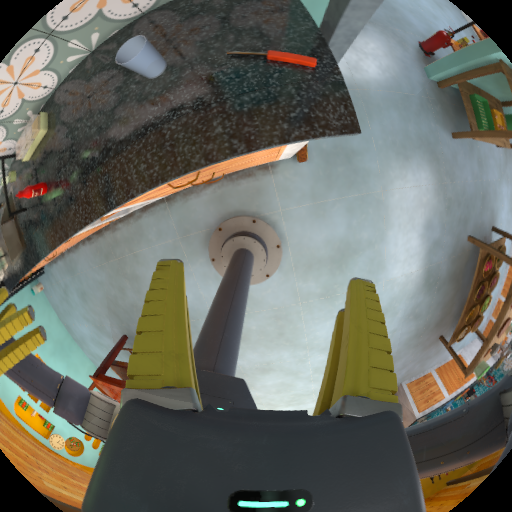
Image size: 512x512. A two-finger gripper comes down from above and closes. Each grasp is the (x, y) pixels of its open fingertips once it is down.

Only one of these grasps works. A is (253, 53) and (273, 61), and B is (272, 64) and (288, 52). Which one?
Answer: B

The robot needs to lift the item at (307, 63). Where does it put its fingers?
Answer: [[271, 66], [283, 48]]

